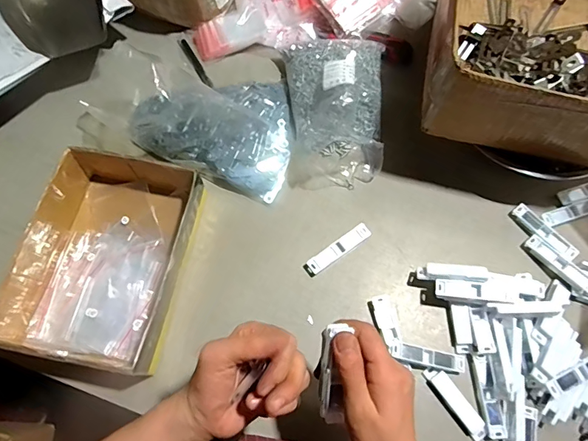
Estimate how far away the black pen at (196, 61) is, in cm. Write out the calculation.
Opposite edges: (181, 39), (211, 87)
Real span parallel to the image plane ≈ 9.1 cm
Span in the image = √((211 − 181)² + (87 − 39)²) = 57 px
Focal length ≈ 420 px
Depth = focal length × real span ÷ span in the image = 420 × 9.1 ÷ 57 = 67.1 cm
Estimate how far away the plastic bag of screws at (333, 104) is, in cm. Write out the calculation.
Opposite edges: (333, 39), (333, 185)
Real span parallel to the image plane ≈ 20.8 cm
Span in the image = 185 − 39 = 146 px
Depth = focal length × real span ÷ span in the image = 420 × 20.8 ÷ 146 = 59.8 cm
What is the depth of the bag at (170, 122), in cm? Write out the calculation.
Opposite edges: (79, 100), (287, 169)
Real span parallel to the image plane ≈ 31.8 cm
Span in the image = √((287 − 79)² + (169 − 100)²) = 219 px
Depth = focal length × real span ÷ span in the image = 420 × 31.8 ÷ 219 = 61.0 cm
